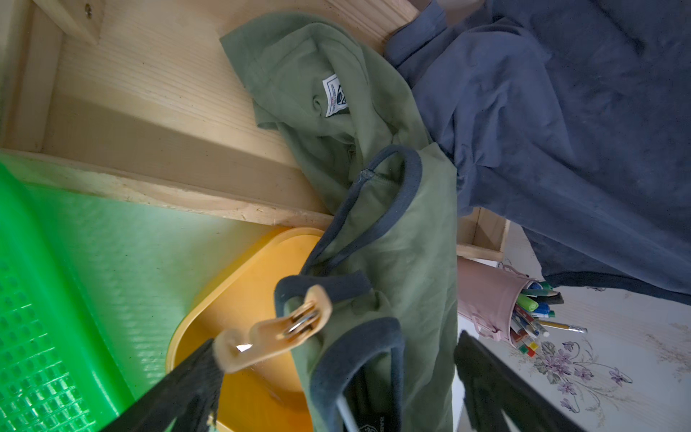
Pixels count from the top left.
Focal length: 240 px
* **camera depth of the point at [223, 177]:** 22.6 cm
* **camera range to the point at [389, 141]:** 24.5 cm
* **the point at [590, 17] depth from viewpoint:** 21.7 cm
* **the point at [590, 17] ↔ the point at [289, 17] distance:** 27.2 cm
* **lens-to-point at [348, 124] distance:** 24.8 cm
